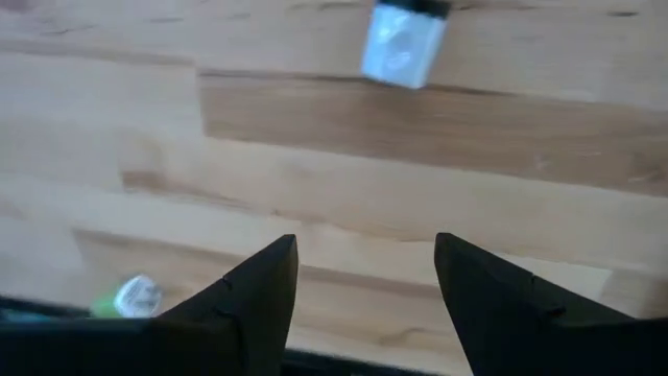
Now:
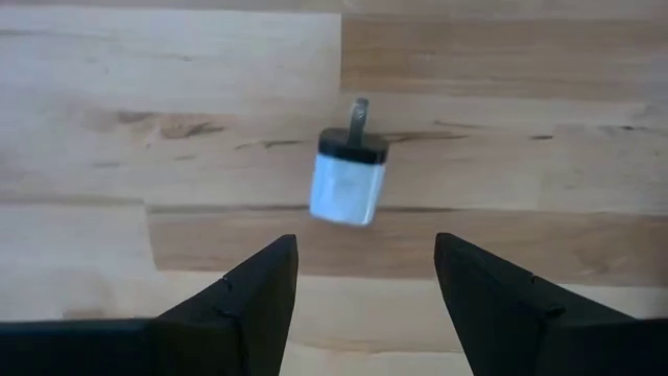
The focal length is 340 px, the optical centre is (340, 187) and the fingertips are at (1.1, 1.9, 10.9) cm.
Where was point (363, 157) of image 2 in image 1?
[424, 7]
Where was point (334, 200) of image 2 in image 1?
[386, 56]
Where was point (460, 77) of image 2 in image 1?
out of view
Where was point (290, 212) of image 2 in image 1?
[339, 83]
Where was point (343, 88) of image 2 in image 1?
out of view
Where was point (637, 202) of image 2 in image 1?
out of view
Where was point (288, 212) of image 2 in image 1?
[337, 83]
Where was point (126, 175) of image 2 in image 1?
[180, 33]
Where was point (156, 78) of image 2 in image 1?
out of view
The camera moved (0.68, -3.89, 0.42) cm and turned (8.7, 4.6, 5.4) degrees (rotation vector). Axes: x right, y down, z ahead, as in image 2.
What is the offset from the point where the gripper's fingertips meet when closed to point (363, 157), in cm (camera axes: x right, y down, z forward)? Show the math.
Match in image 1: (424, 7)
Lens distortion: small
With the camera's turn undone = (424, 7) rotated by (-8.7, -4.6, -5.4) degrees = (378, 65)
Disparity in y = 65 - 157 = -92 px
Pixels from centre = 65 - 187 = -122 px
Depth = (focal length * move down - pixels from centre * move ahead) / disparity = (340 * (-3.89) - (-122) * 0.42) / (-92) = (-1322.6 - (-51.24)) / (-92) = -1271.36 / (-92) = 13.8 cm
Right of the camera = (x - centre x) * depth / focal length = (363 - 340) * 13.8 / 340 = 0.9 cm
Down from the camera = (y - centre y) * depth / focal length = (157 - 187) * 13.8 / 340 = -1.2 cm
From the fingertips = (right, down, depth) - fingertips = (0.9, -1.2, 13.8) - (1.1, 1.9, 10.9) = (-0.2, -3.1, 2.9) cm
Between the fingers? no
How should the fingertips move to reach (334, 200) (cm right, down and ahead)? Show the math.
Match in image 1: (386, 56)
Lens distortion: small
With the camera's turn undone = (386, 56) rotated by (-8.7, -4.6, -5.4) degrees = (347, 111)
Disparity in y = 111 - 200 = -89 px
Pixels from centre = 111 - 187 = -76 px
Depth = (focal length * move down - pixels from centre * move ahead) / disparity = (340 * (-3.89) - (-76) * 0.42) / (-89) = (-1322.6 - (-31.92)) / (-89) = -1290.68 / (-89) = 14.5 cm
Right of the camera = (x - centre x) * depth / focal length = (334 - 340) * 14.5 / 340 = -0.3 cm
Down from the camera = (y - centre y) * depth / focal length = (200 - 187) * 14.5 / 340 = 0.6 cm
From the fingertips = (right, down, depth) - fingertips = (-0.3, 0.6, 14.5) - (1.1, 1.9, 10.9) = (-1.4, -1.3, 3.6) cm
Between the fingers? no
